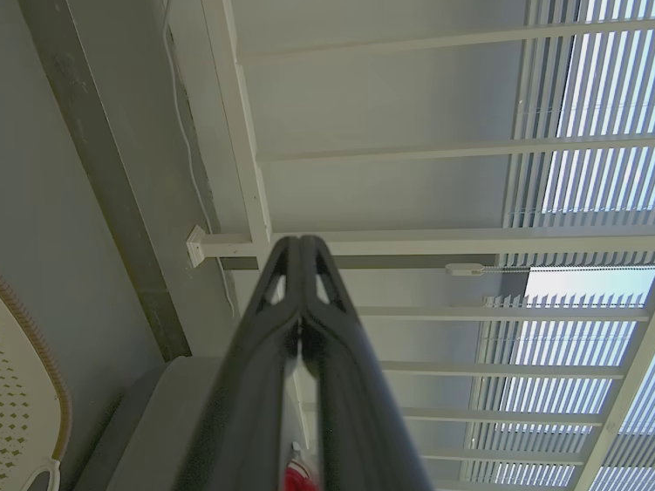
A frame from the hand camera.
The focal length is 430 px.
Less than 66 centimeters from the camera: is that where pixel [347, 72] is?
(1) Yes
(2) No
2

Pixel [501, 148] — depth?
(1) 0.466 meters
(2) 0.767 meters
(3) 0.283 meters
2

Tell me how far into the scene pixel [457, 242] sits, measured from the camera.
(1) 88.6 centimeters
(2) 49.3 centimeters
1

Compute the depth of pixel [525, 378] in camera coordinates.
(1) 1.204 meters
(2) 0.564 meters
1

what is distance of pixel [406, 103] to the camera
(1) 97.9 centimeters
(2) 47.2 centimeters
1

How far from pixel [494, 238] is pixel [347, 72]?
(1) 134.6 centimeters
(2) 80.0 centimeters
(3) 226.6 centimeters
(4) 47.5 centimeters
4

